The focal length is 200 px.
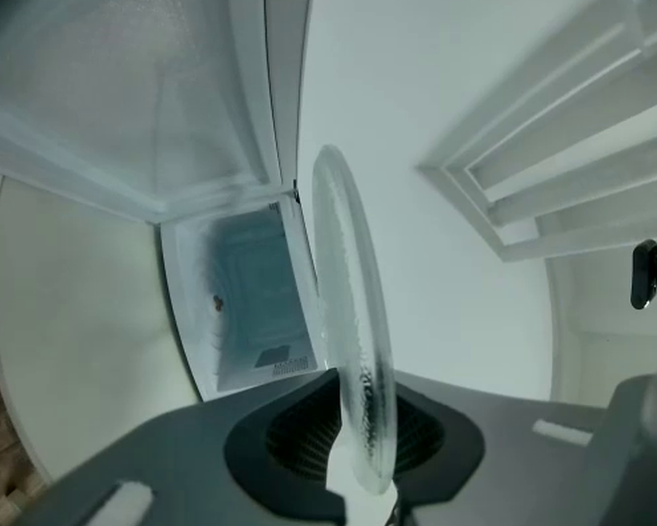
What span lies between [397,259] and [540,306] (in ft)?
3.662

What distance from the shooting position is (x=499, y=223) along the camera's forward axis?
0.804 meters

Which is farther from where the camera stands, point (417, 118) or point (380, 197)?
point (380, 197)

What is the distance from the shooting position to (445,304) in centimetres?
72.5

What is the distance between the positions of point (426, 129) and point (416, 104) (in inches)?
5.56

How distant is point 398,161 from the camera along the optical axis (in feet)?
2.422

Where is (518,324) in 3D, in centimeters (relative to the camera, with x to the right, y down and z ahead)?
(102.9, 33.3, 78.2)

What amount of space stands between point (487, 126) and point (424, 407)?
2.958 ft

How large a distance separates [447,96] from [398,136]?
200 millimetres

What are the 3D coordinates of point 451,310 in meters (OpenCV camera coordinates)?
(0.512, 0.196, 0.726)

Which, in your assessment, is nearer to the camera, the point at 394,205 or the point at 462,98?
the point at 462,98

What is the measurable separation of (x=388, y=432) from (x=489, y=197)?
1.221 metres

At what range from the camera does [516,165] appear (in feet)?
2.091

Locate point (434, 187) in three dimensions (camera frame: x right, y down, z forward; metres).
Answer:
(0.467, -0.345, 0.797)

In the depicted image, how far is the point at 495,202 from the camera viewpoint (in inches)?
31.49

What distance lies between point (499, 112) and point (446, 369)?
39.48 inches

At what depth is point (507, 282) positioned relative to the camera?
0.804 meters

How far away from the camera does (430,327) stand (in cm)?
70.1

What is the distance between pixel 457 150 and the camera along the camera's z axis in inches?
26.97

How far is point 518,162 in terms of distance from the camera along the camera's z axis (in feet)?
2.050
